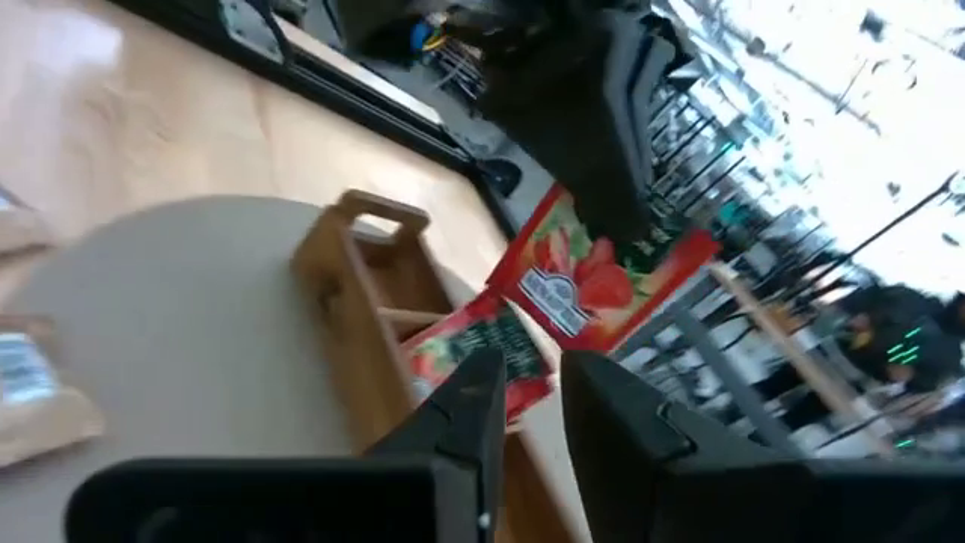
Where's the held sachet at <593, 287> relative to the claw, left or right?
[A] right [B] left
[A]
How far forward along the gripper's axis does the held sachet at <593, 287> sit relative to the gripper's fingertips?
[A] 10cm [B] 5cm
[A]
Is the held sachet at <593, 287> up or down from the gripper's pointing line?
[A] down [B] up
[A]
